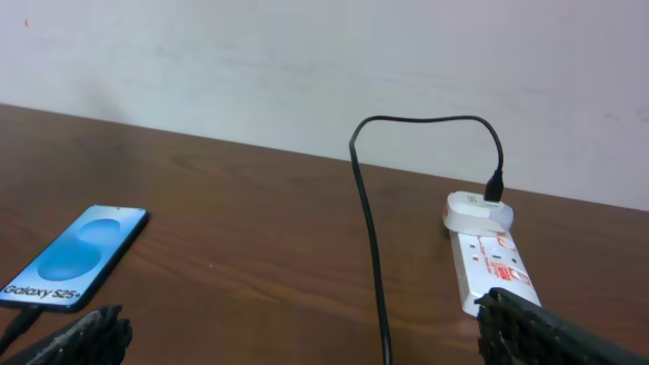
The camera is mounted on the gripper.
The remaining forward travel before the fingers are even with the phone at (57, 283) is 18.7 cm.
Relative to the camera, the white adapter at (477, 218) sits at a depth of 39.7 cm.
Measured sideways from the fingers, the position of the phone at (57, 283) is 21.0 cm to the left.
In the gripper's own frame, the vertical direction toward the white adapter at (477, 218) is down.
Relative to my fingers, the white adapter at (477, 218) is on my right.
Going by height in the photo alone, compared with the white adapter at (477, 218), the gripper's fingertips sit lower.
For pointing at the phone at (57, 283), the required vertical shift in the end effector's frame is down.
